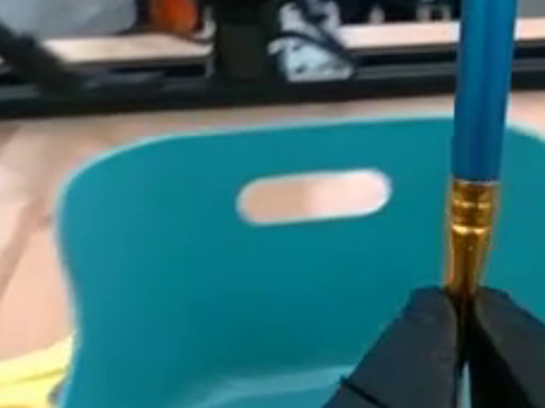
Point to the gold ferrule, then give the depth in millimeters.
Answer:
[467, 261], 99 millimeters

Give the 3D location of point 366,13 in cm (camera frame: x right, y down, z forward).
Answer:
(27.9, -55.7, 222.6)

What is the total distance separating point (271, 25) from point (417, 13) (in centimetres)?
171.8

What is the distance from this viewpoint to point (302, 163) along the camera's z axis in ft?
1.023

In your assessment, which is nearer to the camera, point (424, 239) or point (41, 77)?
point (424, 239)

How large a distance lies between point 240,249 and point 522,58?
0.421 meters

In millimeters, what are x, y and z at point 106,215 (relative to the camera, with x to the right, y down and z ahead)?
(-59, 4, 295)

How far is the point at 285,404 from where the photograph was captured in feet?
1.105

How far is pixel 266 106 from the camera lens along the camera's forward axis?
24.17 inches

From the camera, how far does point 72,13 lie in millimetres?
3278

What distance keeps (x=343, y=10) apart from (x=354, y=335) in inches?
78.37

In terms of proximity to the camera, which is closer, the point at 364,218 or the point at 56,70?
the point at 364,218

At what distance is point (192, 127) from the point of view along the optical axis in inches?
23.51

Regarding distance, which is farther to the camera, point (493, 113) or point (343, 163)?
point (343, 163)

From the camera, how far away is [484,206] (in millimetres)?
97

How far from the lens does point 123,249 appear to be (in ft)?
0.988

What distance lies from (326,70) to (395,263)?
0.318 m

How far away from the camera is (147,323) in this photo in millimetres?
316
